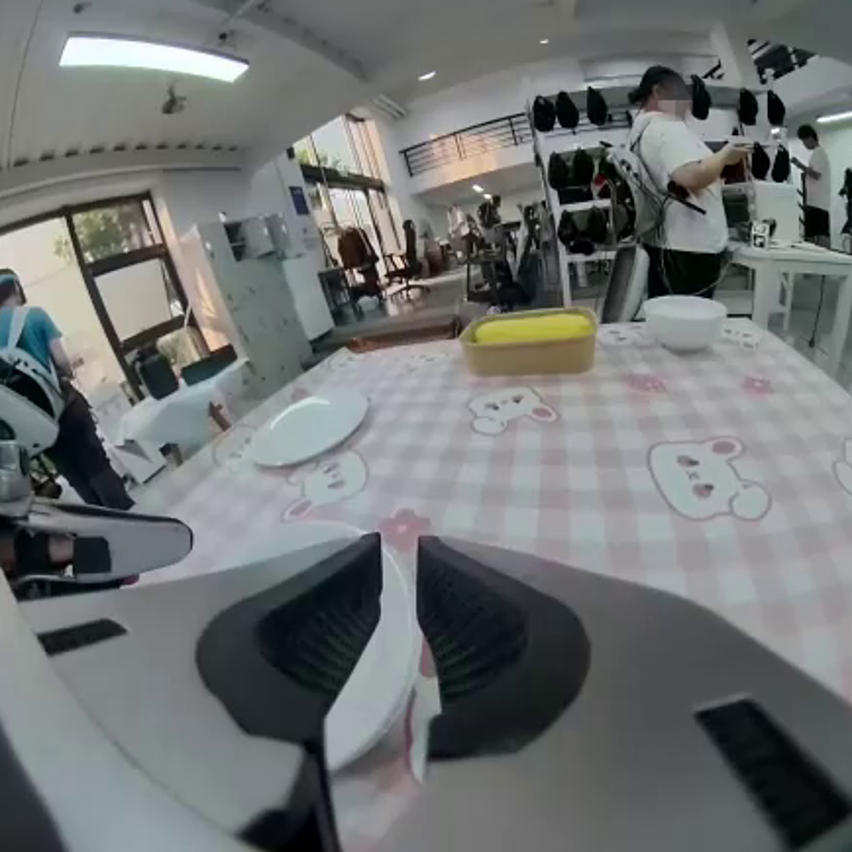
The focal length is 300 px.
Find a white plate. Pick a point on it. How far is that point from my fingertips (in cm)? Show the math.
Where the fingertips would meet: pixel (377, 531), depth ≈ 10.7 cm
White plate: pixel (315, 425), depth ≈ 36.6 cm
Ahead = object depth − fingertip depth = 36.6 − 10.7 = 25.9 cm
Right of the fingertips ≈ -9.6 cm
Down from the fingertips ≈ -1.1 cm
Straight-line distance = √(ahead² + right² + down²) = √(25.9² + (-9.6)² + (-1.1)²) = 27.6 cm
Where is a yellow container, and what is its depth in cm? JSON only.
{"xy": [554, 340], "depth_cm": 29.5}
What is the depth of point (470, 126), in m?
4.558
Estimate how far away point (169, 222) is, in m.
2.443
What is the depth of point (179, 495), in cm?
28.9
